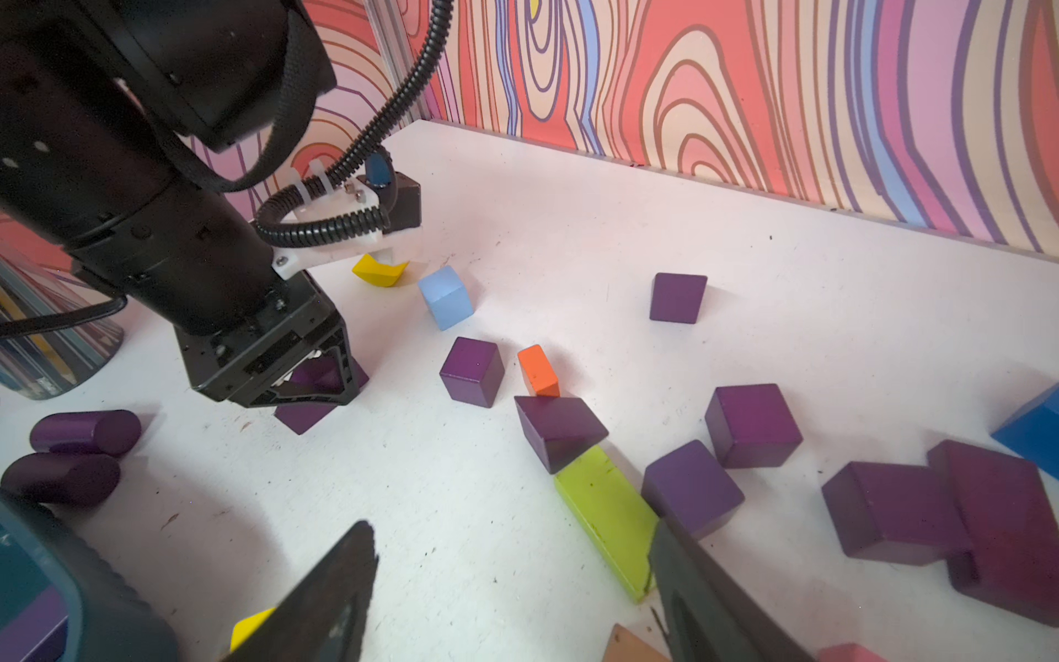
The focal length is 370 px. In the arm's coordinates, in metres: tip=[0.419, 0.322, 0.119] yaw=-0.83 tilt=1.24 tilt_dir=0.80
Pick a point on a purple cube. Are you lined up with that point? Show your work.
Purple cube: at (689, 490)
Where the gripper would land if lowered vertically: (547, 620)
Error right in the image ≈ 0.069 m
Error up in the image ≈ 0.038 m
Image right, in the arm's axes = (cos(yaw), sin(yaw)) = (cos(-0.83), sin(-0.83)) = (0.675, -0.738)
Image up, in the arm's axes = (-sin(yaw), cos(yaw)) = (0.738, 0.675)
Move = error right × image right + error up × image up = 0.069 × (0.675, -0.738) + 0.038 × (0.738, 0.675) = (0.075, -0.025) m
Target = tip + move = (0.419, 0.322) + (0.075, -0.025) = (0.494, 0.297) m
Distance to move = √(0.075² + (-0.025)²) = 0.079 m
Lined up (within 0.02 m)? 0.079 ≥ 0.02, so no
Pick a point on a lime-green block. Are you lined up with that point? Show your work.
Lime-green block: at (615, 516)
Where the gripper would land if lowered vertically: (547, 620)
Error right in the image ≈ 0.037 m
Error up in the image ≈ 0.036 m
Image right, in the arm's axes = (cos(yaw), sin(yaw)) = (cos(-0.83), sin(-0.83)) = (0.675, -0.738)
Image up, in the arm's axes = (-sin(yaw), cos(yaw)) = (0.738, 0.675)
Move = error right × image right + error up × image up = 0.037 × (0.675, -0.738) + 0.036 × (0.738, 0.675) = (0.052, -0.003) m
Target = tip + move = (0.419, 0.322) + (0.052, -0.003) = (0.471, 0.319) m
Distance to move = √(0.052² + (-0.003)²) = 0.052 m
Lined up (within 0.02 m)? 0.052 ≥ 0.02, so no
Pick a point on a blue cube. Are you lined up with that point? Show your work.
Blue cube: at (443, 288)
Where the gripper would land if lowered vertically: (547, 620)
Error right in the image ≈ -0.067 m
Error up in the image ≈ 0.190 m
Image right, in the arm's axes = (cos(yaw), sin(yaw)) = (cos(-0.83), sin(-0.83)) = (0.675, -0.738)
Image up, in the arm's axes = (-sin(yaw), cos(yaw)) = (0.738, 0.675)
Move = error right × image right + error up × image up = -0.067 × (0.675, -0.738) + 0.190 × (0.738, 0.675) = (0.095, 0.178) m
Target = tip + move = (0.419, 0.322) + (0.095, 0.178) = (0.514, 0.500) m
Distance to move = √(0.095² + 0.178²) = 0.202 m
Lined up (within 0.02 m)? 0.202 ≥ 0.02, so no
